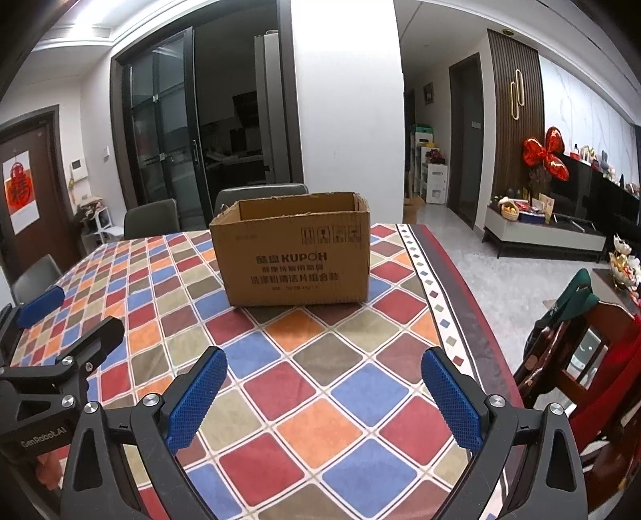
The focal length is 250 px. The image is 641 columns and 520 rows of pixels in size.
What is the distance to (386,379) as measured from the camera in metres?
0.27

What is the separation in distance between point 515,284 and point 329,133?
68.91 inches

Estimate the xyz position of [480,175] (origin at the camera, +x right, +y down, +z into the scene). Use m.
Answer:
(1.666, -1.071, 2.091)

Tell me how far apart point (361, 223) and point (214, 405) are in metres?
0.30

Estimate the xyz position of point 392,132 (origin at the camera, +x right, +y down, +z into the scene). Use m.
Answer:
(0.382, -0.806, 1.180)

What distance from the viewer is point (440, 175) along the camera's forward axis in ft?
9.95

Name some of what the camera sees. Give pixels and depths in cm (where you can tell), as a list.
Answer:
- red foil balloon [547,157]
- cardboard box [294,255]: 34.8 cm
- bench [544,235]
- checked tablecloth [321,379]: 28.1 cm

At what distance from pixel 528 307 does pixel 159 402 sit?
1.96 m

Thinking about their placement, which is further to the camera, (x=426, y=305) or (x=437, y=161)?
(x=437, y=161)

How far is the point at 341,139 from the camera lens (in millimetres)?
1233

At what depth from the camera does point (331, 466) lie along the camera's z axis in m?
0.19

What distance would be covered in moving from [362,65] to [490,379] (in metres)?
1.48

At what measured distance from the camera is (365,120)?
1158mm

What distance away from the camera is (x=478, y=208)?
2250 millimetres

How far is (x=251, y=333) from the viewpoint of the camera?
13.93 inches

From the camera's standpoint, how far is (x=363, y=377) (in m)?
0.28

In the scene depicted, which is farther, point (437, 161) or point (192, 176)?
point (437, 161)

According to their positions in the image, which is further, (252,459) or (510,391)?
(510,391)
